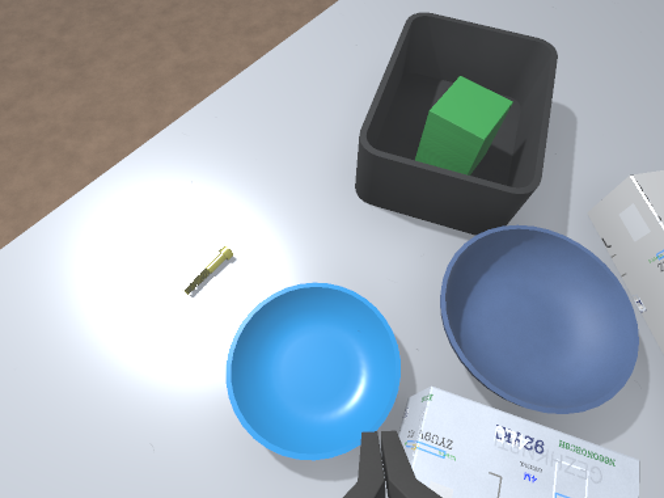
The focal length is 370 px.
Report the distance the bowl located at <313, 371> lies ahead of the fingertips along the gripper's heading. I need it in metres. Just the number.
0.112
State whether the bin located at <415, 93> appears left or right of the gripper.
right
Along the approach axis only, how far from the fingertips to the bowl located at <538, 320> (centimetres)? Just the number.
13.3
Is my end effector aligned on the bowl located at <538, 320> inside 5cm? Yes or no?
No
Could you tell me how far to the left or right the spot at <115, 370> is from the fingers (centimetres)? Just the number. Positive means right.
-15.6
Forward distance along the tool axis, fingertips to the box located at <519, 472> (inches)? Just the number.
1.5
